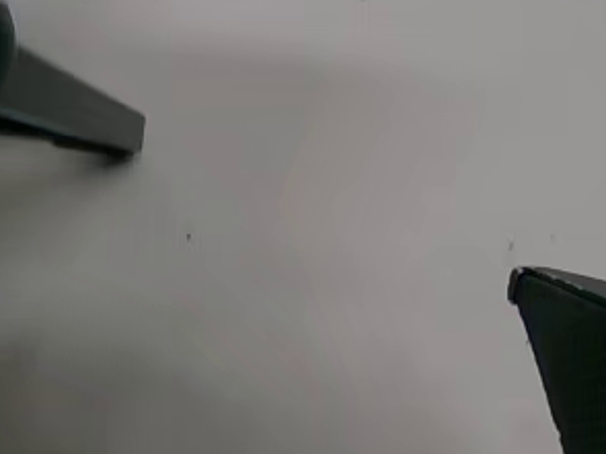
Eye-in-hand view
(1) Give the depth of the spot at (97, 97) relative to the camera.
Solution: In this image, the depth of the spot at (97, 97) is roughly 5.3 inches.
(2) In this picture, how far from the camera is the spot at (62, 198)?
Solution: The camera depth at the spot at (62, 198) is 6.1 inches.
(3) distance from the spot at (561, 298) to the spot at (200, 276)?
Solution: The direct distance between the spot at (561, 298) and the spot at (200, 276) works out to 2.9 inches.
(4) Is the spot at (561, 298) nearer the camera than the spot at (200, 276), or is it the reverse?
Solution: Looking at the spot at (561, 298) and the spot at (200, 276), the camera sits closer to the spot at (561, 298).
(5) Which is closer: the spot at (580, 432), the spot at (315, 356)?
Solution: Measured from the camera, the closer of the spot at (580, 432) and the spot at (315, 356) is the spot at (580, 432).
